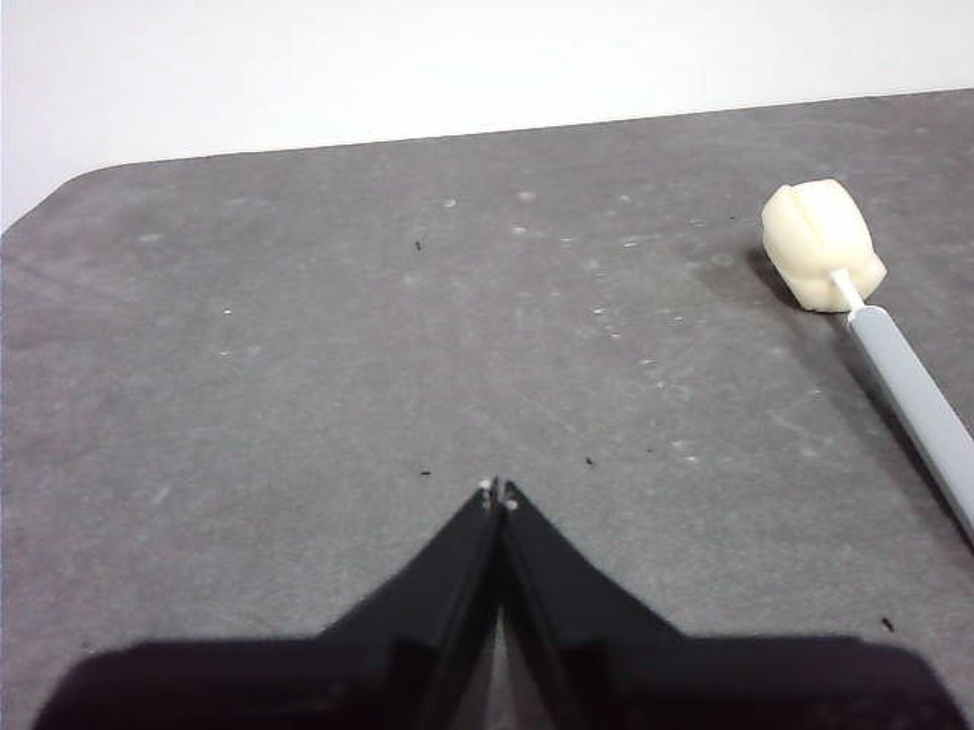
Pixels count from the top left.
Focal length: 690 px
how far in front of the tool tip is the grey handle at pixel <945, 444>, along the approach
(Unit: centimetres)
13.5 cm
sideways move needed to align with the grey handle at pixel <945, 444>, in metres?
0.179 m right
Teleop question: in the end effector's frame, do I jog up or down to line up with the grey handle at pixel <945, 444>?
down
